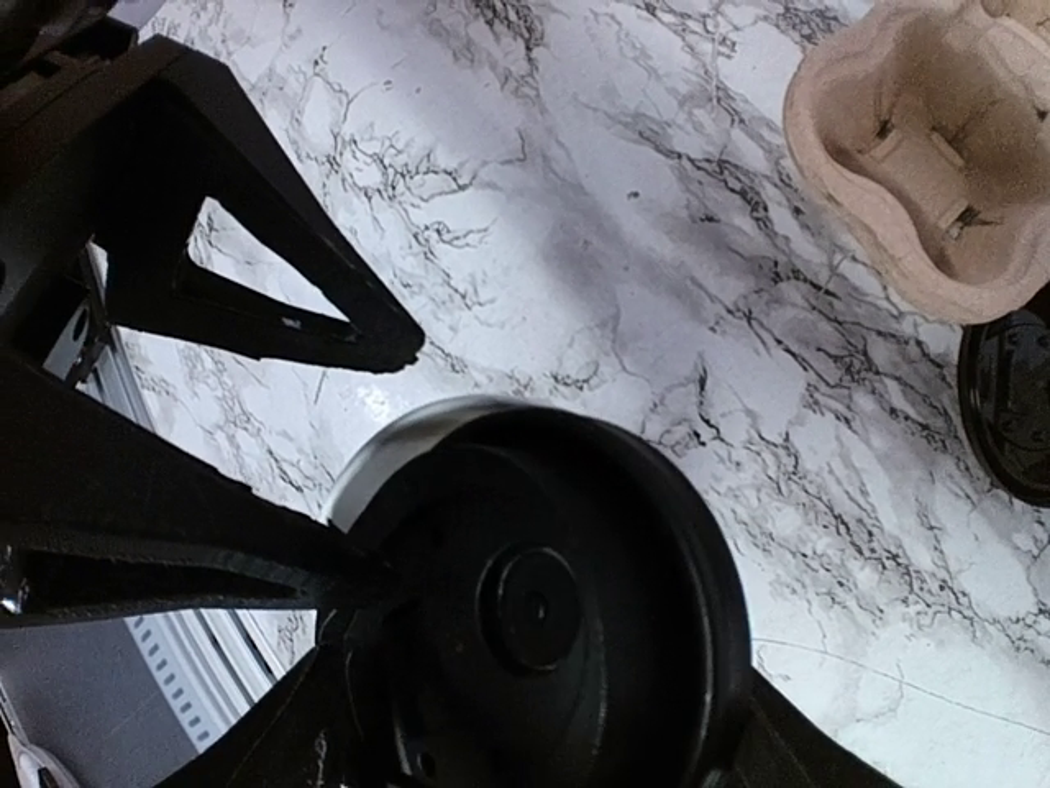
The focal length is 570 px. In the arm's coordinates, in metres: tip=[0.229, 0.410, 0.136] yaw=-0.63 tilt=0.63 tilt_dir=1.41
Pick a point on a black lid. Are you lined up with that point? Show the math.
Black lid: at (1004, 353)
Spot straight below the gripper: (517, 676)
Offset right in the picture ≈ 0.160 m
Offset up in the picture ≈ 0.069 m
Picture right, in the arm's axes = (cos(yaw), sin(yaw)) = (cos(-0.63), sin(-0.63)) = (0.808, -0.589)
Picture up, in the arm's axes = (-sin(yaw), cos(yaw)) = (0.589, 0.808)
Move = offset right * picture right + offset up * picture up = 0.160 * (0.808, -0.589) + 0.069 * (0.589, 0.808) = (0.170, -0.038) m
New position = tip + move = (0.229, 0.410) + (0.170, -0.038) = (0.399, 0.372) m
Length of the move = sqrt(0.170^2 + (-0.038)^2) = 0.174 m
Lined up (within 0.02 m)? 0.174 >= 0.02, so no
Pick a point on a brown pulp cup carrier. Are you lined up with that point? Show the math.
Brown pulp cup carrier: at (916, 127)
Spot straight below the gripper: (517, 676)
Offset right in the picture ≈ 0.133 m
Offset up in the picture ≈ 0.157 m
Picture right, in the arm's axes = (cos(yaw), sin(yaw)) = (cos(-0.63), sin(-0.63)) = (0.808, -0.589)
Picture up, in the arm's axes = (-sin(yaw), cos(yaw)) = (0.589, 0.808)
Move = offset right * picture right + offset up * picture up = 0.133 * (0.808, -0.589) + 0.157 * (0.589, 0.808) = (0.200, 0.049) m
New position = tip + move = (0.229, 0.410) + (0.200, 0.049) = (0.429, 0.459) m
Length of the move = sqrt(0.200^2 + 0.049^2) = 0.206 m
Lined up (within 0.02 m)? 0.206 >= 0.02, so no
